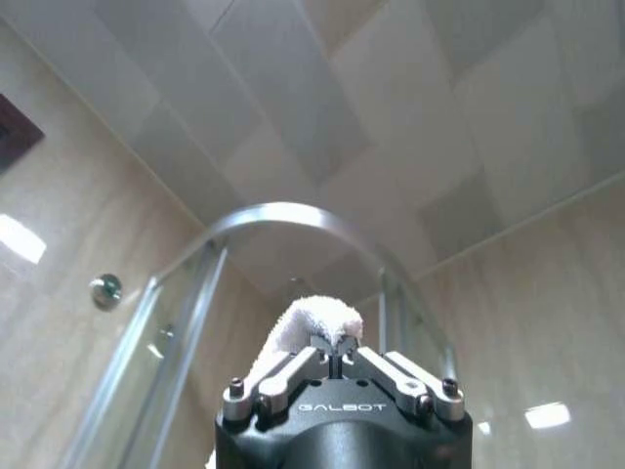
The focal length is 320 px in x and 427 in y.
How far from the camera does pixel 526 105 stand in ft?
3.921

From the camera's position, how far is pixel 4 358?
94.1cm

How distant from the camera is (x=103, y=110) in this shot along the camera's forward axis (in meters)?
1.402

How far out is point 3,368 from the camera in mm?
934

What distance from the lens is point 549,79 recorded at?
114.4cm
